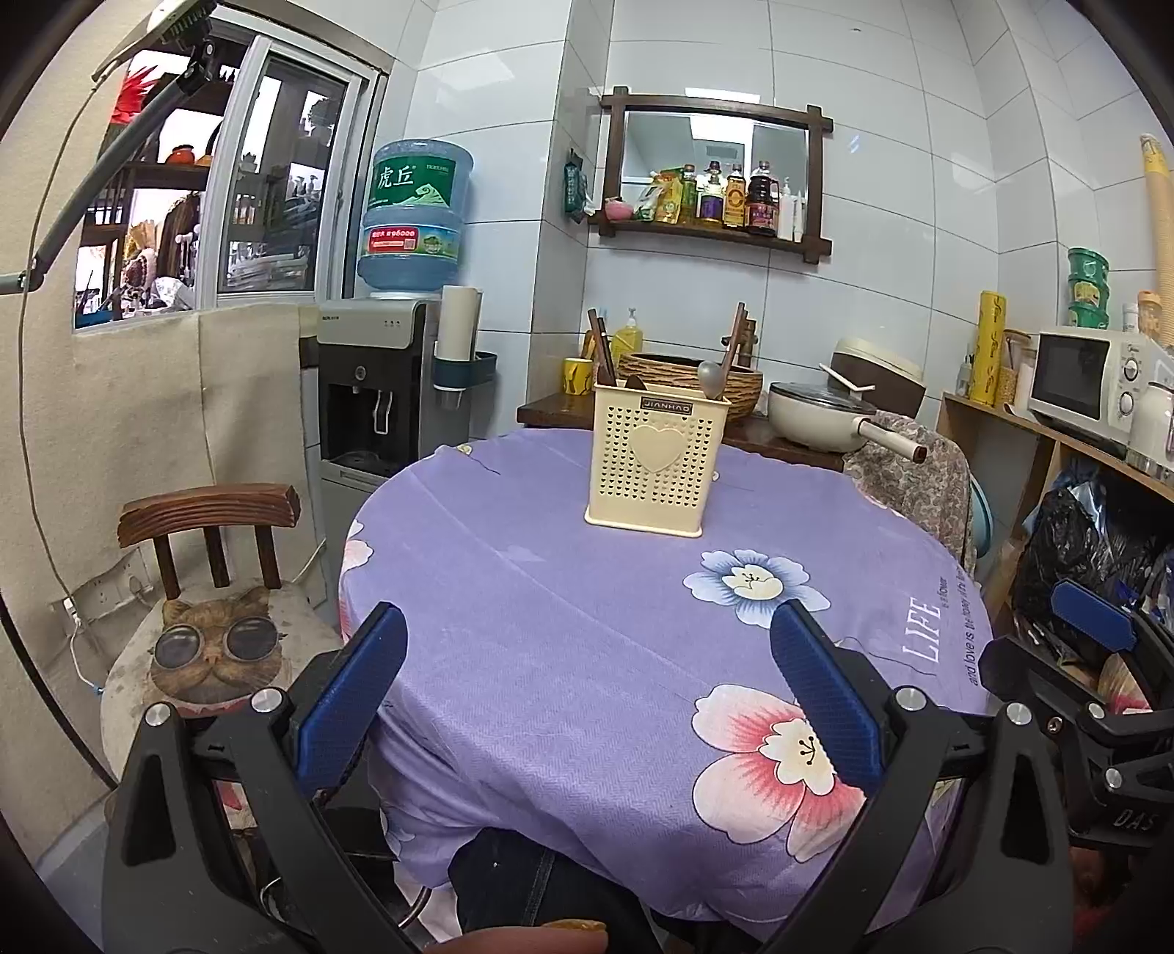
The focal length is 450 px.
- the cream perforated utensil holder - width: 13.1 centimetres
- the cream perforated utensil holder depth (from camera): 46.2 centimetres
- 3D dist the purple flowered cloth at (588, 693) to the cream perforated utensil holder at (658, 439): 27.5 centimetres
